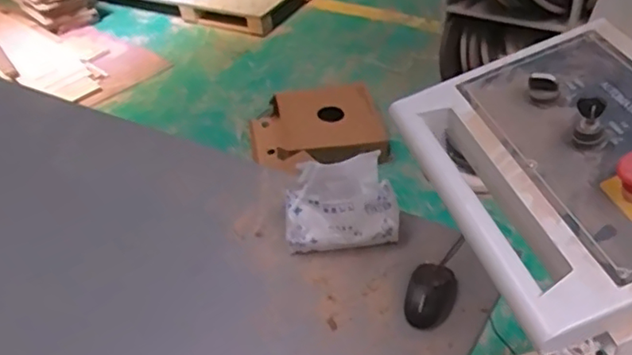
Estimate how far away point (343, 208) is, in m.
0.86
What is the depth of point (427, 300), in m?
0.82
